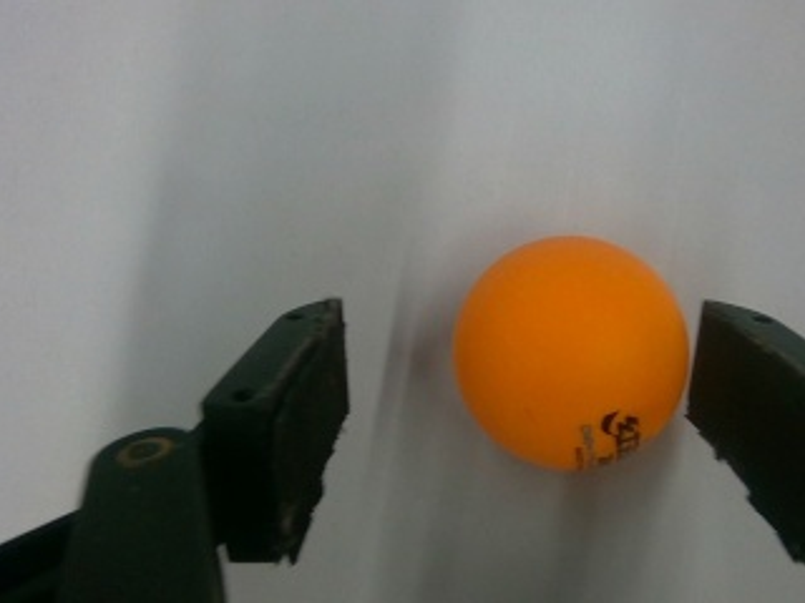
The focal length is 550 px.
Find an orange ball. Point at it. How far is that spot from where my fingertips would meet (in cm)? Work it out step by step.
Where the fingertips would meet: pixel (519, 337), depth ~ 11.4 cm
Orange ball: pixel (572, 335), depth ~ 8.1 cm
Ahead = object depth - fingertip depth = 8.1 - 11.4 = -3.3 cm
Right of the fingertips ~ 0.5 cm
Down from the fingertips ~ -0.2 cm
Total distance = sqrt(ahead**2 + right**2 + down**2) = sqrt((-3.3)**2 + 0.5**2 + (-0.2)**2) = 3.3 cm
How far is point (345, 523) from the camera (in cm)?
12.3
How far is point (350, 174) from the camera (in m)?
0.126
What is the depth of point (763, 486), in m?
0.075
